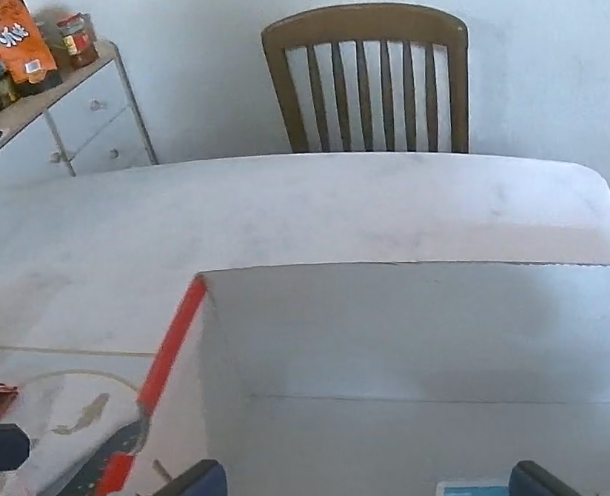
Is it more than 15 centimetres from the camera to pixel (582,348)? Yes
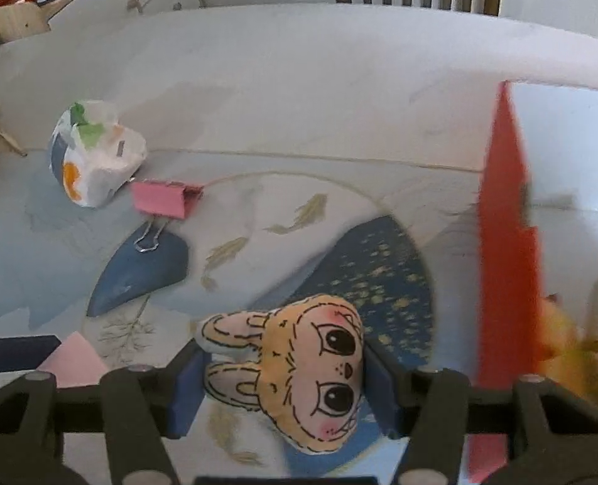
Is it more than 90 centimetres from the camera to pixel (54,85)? No
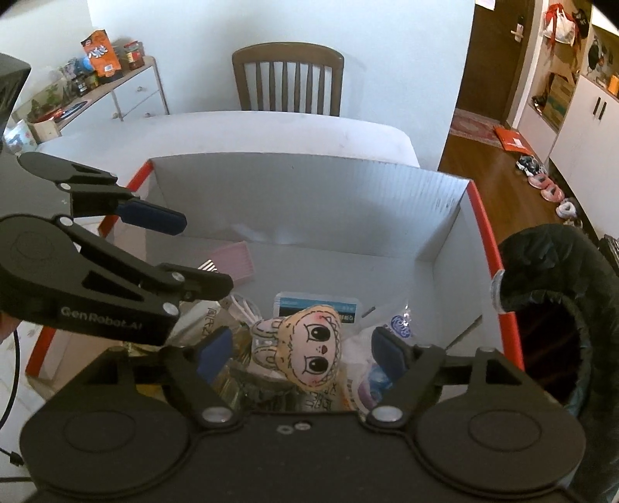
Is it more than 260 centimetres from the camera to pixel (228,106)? No
